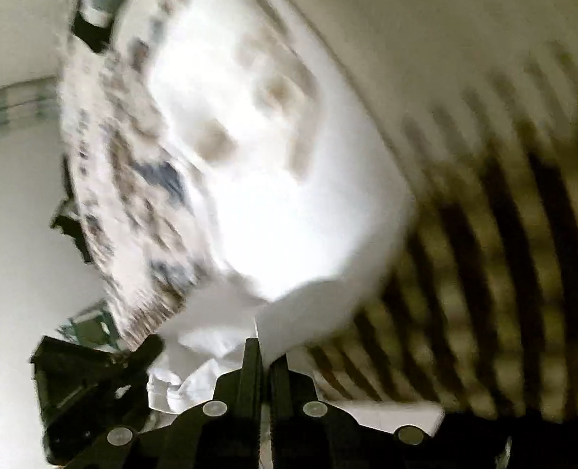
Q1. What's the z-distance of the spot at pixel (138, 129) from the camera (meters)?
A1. Approx. 0.357 m.

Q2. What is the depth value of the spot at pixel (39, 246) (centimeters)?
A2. Approx. 151.6 cm.

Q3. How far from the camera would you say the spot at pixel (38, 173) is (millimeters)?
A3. Approx. 1540 mm.

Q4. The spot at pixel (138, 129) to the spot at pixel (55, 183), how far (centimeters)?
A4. Approx. 189.1 cm.

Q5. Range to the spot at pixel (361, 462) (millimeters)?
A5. Approx. 54 mm.

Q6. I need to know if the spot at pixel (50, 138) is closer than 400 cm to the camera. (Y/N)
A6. Y.

